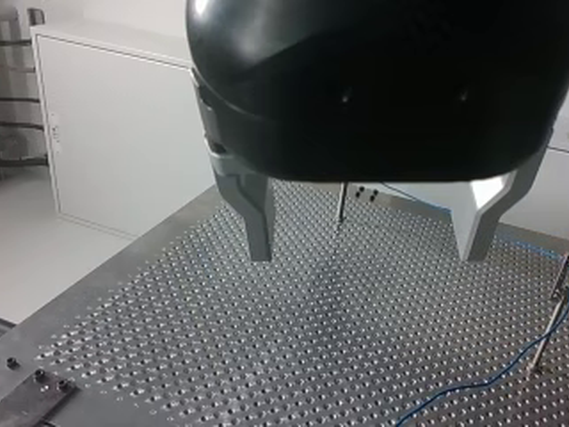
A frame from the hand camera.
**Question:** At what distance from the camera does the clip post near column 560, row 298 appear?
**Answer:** Depth: 611 millimeters.

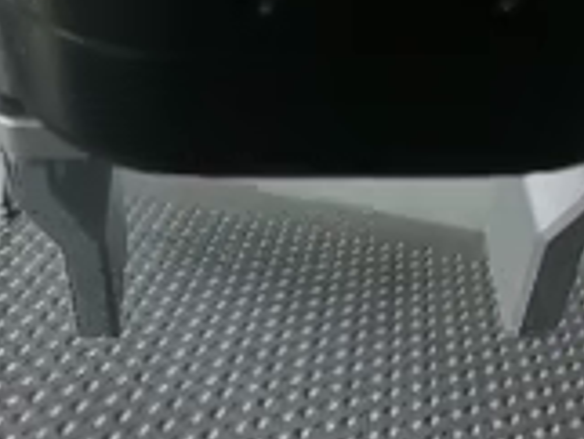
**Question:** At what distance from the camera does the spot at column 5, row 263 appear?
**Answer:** Depth: 611 millimeters.

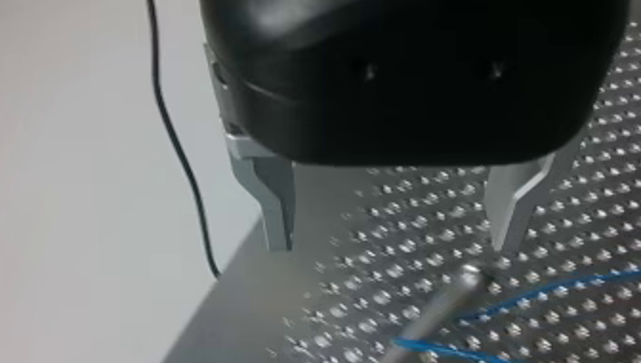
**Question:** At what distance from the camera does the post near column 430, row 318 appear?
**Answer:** Depth: 227 millimeters.

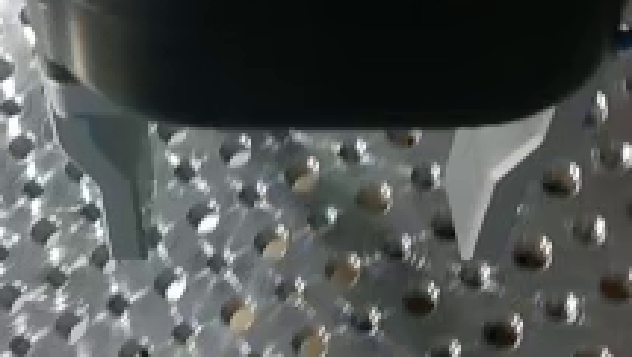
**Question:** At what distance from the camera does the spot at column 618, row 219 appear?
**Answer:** Depth: 220 millimeters.

